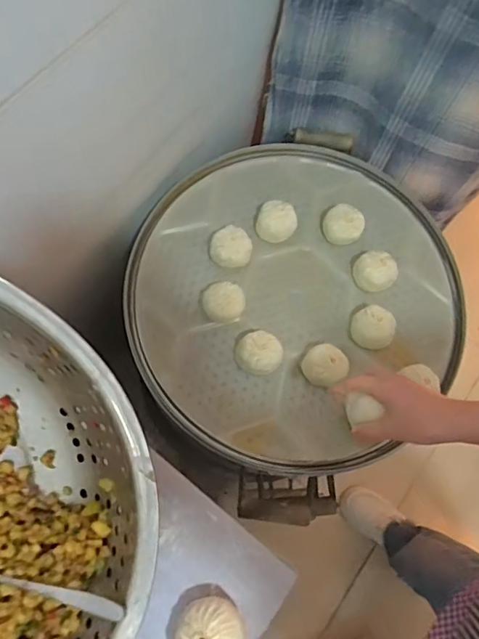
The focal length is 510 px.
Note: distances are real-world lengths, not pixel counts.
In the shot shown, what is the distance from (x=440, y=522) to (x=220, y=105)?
1213 mm

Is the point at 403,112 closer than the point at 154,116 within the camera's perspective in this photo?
No

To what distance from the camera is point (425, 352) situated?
834mm

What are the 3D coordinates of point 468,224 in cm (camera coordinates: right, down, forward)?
(64.2, -26.8, 142.4)

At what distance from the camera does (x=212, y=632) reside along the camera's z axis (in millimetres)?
435

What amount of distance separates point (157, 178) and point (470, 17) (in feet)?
1.627

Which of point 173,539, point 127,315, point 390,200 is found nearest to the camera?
point 173,539

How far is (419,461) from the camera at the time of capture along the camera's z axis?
4.399ft

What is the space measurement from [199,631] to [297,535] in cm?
114.3

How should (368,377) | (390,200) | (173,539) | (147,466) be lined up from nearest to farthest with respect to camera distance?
(147,466) < (173,539) < (368,377) < (390,200)

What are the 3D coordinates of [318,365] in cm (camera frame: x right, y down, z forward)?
(11.8, 6.9, 75.7)

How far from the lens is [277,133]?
3.305 ft

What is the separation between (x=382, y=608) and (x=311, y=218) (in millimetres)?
961

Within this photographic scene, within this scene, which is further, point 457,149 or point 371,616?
point 371,616

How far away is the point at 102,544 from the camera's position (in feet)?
1.336

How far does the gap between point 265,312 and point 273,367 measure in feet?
0.354

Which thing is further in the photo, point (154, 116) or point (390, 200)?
point (390, 200)

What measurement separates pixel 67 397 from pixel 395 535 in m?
0.978

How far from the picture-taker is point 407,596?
1.194m

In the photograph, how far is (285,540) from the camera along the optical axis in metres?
1.494

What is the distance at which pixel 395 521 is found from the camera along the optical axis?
114.3 cm

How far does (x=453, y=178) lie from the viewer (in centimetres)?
93.4

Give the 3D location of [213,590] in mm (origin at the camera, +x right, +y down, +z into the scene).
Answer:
(-26, 261, 489)
